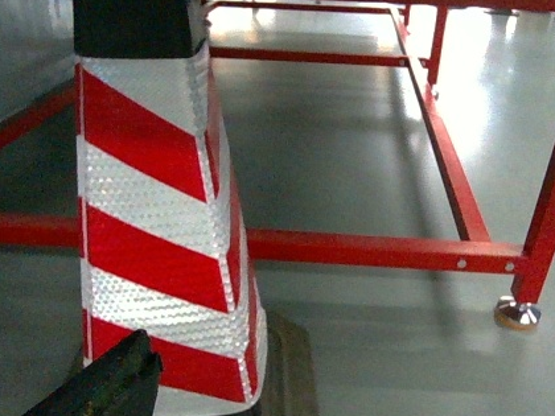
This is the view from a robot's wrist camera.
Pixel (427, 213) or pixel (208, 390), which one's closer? Pixel (208, 390), by the look of it.
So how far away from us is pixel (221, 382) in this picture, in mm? Somewhere near 614 mm.
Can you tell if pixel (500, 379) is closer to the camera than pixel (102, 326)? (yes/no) No.
